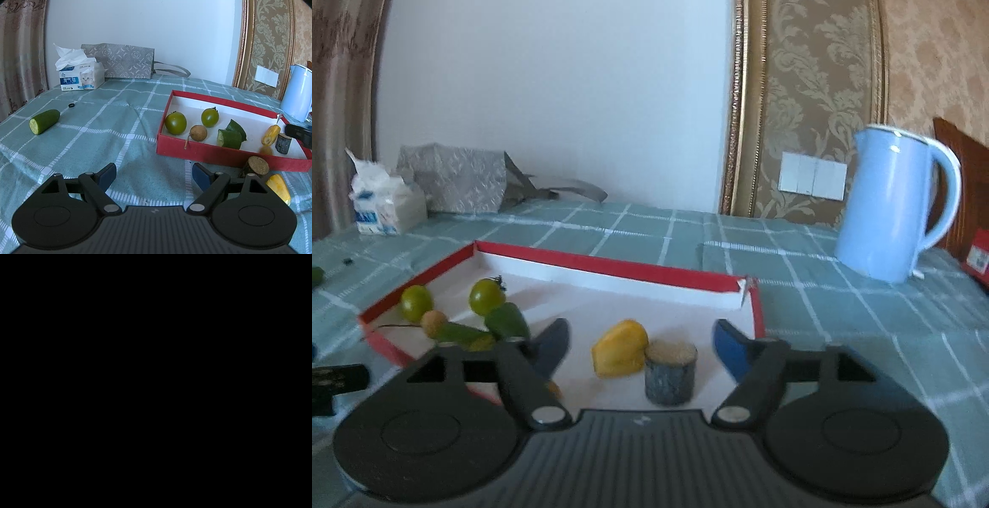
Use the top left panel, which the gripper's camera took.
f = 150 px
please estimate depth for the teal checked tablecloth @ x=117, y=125 25 centimeters.
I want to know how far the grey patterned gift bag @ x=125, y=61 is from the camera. 48 centimeters.
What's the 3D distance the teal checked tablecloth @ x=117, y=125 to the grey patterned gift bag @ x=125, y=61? 33 centimeters.
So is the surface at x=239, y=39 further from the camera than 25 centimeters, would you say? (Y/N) Y.
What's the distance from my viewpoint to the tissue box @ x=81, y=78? 38 centimeters.
